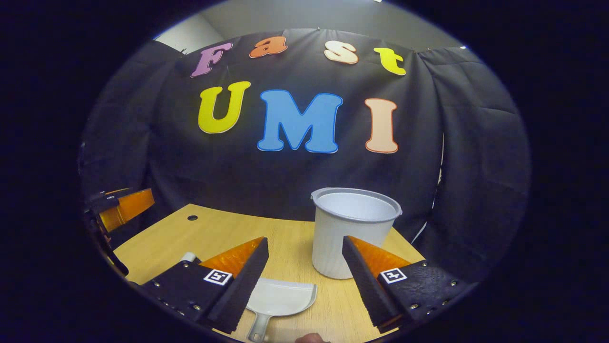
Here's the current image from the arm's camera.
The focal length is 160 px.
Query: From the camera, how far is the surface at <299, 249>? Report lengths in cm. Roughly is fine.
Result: 51 cm from the camera.
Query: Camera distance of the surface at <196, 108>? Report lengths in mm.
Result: It's 602 mm away.
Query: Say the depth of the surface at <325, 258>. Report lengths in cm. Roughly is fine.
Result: That's 35 cm.
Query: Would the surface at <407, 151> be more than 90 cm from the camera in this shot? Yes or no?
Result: no
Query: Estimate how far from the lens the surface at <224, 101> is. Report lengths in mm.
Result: That's 601 mm.
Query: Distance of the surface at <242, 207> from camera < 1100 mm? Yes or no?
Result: yes
